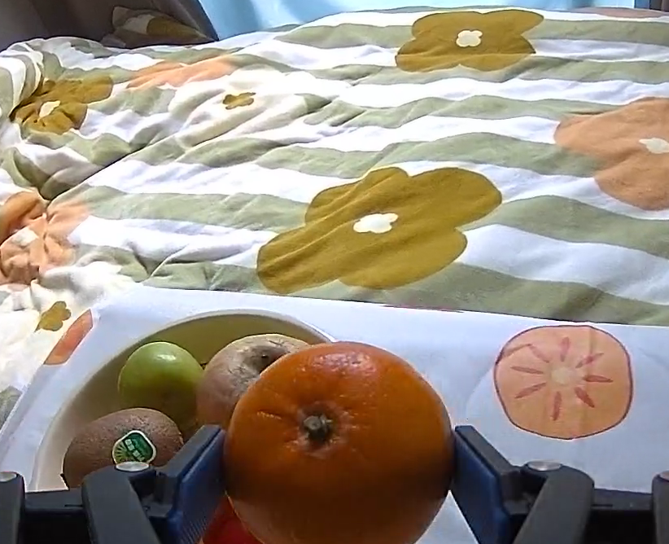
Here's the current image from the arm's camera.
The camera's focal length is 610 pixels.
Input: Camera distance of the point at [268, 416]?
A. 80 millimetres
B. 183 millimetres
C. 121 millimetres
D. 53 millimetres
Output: C
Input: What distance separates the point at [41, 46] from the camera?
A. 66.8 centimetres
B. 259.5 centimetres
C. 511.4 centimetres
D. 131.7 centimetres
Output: D
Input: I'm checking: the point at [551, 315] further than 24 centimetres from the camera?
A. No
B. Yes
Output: B
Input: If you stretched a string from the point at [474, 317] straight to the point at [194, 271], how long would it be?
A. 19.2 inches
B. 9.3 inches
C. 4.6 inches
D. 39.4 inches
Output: A
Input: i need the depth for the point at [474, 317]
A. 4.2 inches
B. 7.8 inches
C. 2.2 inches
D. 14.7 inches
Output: D
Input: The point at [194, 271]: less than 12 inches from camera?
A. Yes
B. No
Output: B
